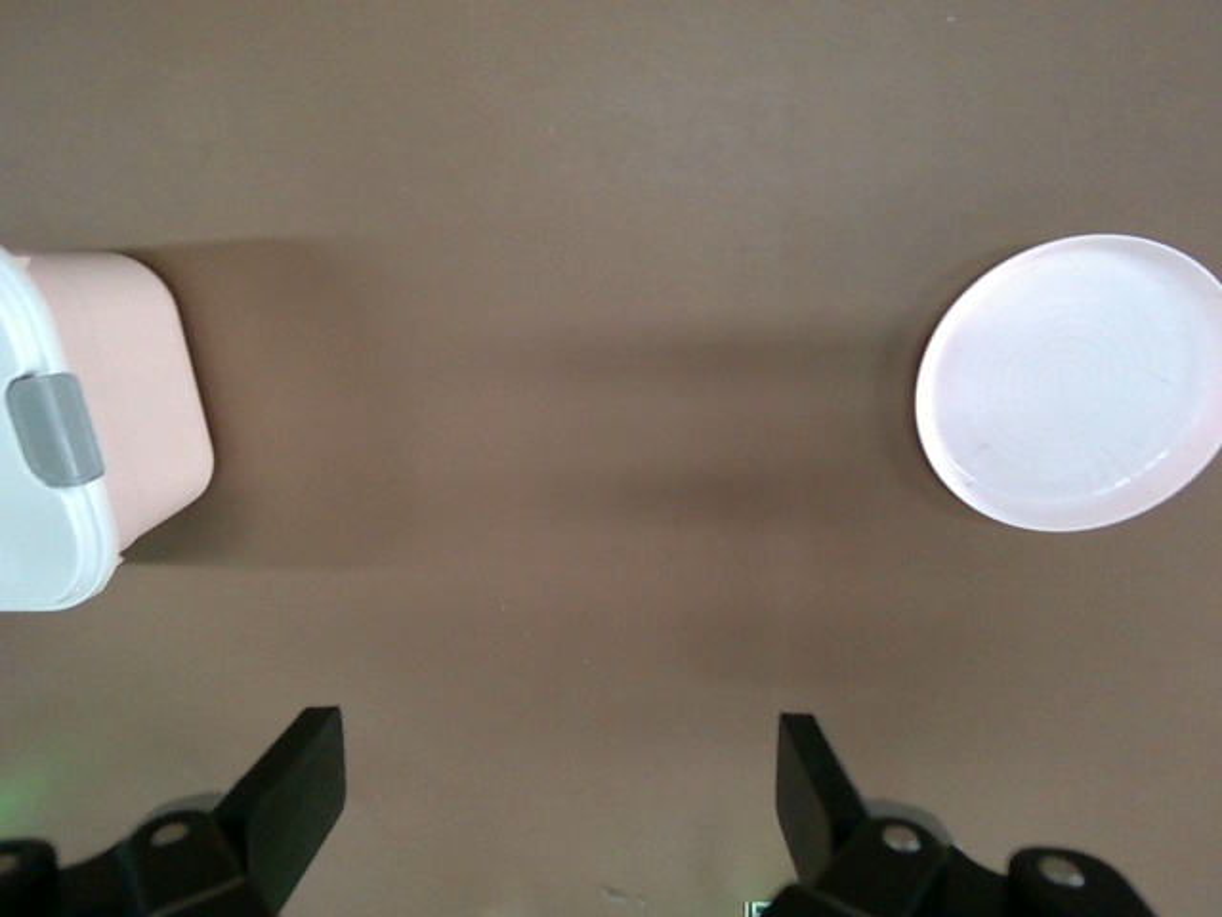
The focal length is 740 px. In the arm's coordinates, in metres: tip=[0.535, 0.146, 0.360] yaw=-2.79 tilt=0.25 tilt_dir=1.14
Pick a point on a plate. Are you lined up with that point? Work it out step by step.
Plate: pixel (1072, 373)
Where the gripper would land: (686, 397)
Offset right in the image ≈ 0.243 m
Offset up in the image ≈ 0.022 m
Image right, in the arm's axes = (cos(yaw), sin(yaw)) = (cos(-2.79), sin(-2.79)) = (-0.939, -0.344)
Image up, in the arm's axes = (-sin(yaw), cos(yaw)) = (0.344, -0.939)
Move = offset right × image right + offset up × image up = 0.243 × (-0.939, -0.344) + 0.022 × (0.344, -0.939) = (-0.221, -0.104) m
Target = tip + move = (0.535, 0.146) + (-0.221, -0.104) = (0.314, 0.042) m
Distance to move = √((-0.221)² + (-0.104)²) = 0.244 m
Lined up (within 0.02 m)? 0.244 ≥ 0.02, so no
